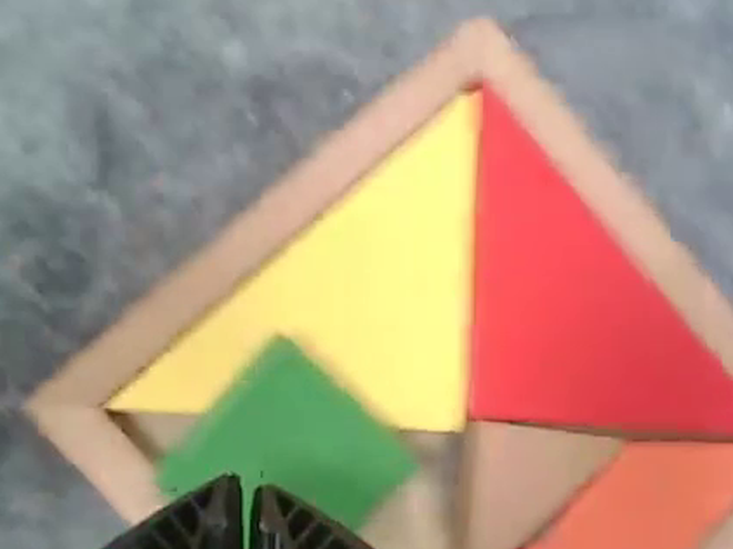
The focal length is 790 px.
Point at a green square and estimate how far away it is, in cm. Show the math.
Pixel: (285, 435)
Edge pixels: (215, 401), (355, 529)
Span in pixels = sqrt((355 - 215)**2 + (529 - 401)**2) = 190 px
Actual span ~ 3.7 cm
Distance = focal length * actual span / span in pixels = 790 * 3.7 / 190 = 15.4 cm
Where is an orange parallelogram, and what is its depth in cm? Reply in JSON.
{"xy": [636, 527], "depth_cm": 16.2}
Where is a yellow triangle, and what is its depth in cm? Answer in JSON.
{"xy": [341, 277], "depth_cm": 15.6}
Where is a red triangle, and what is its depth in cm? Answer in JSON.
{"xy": [567, 311], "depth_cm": 16.2}
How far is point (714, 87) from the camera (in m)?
0.178
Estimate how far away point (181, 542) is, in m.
0.112
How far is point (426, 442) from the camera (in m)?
0.163
